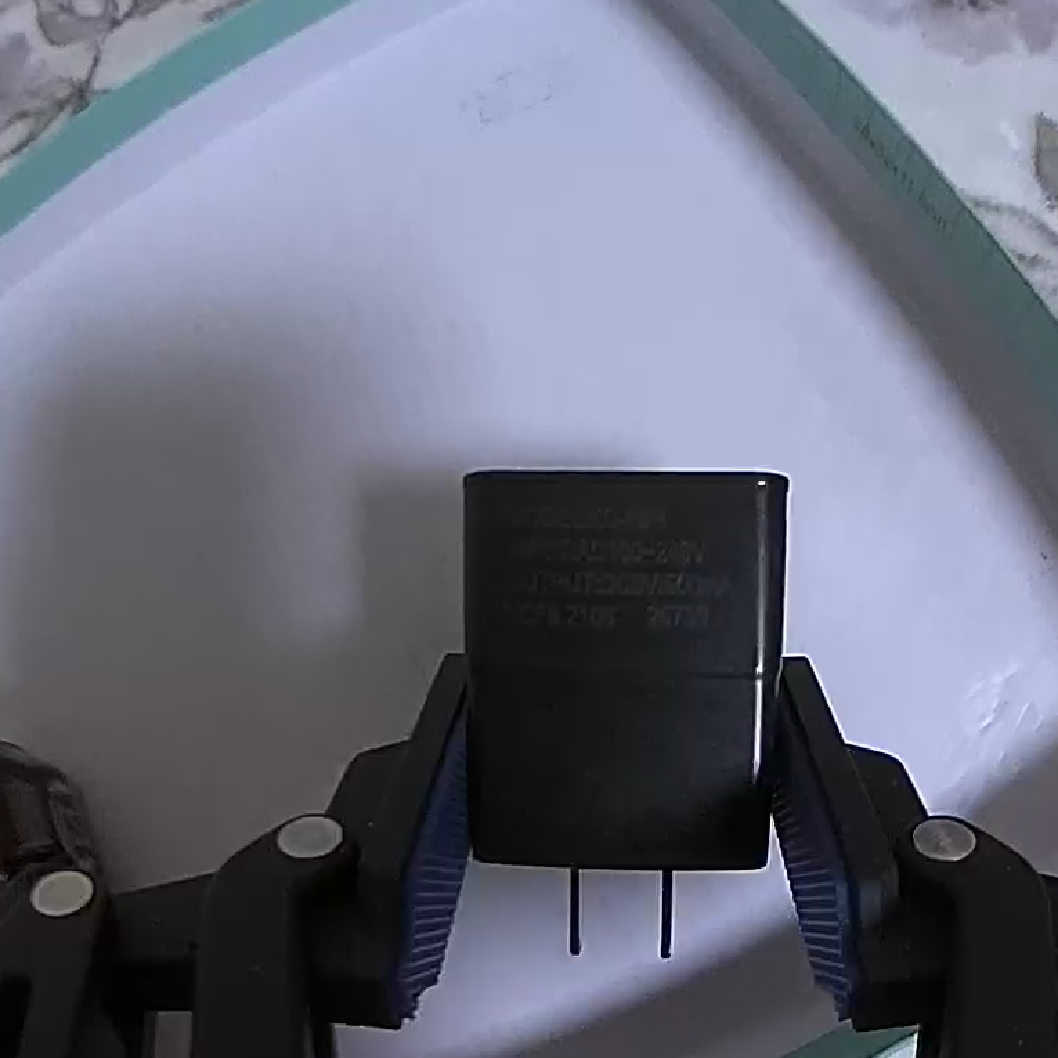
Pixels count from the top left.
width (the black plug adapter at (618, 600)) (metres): 0.04
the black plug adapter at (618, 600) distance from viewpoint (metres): 0.10
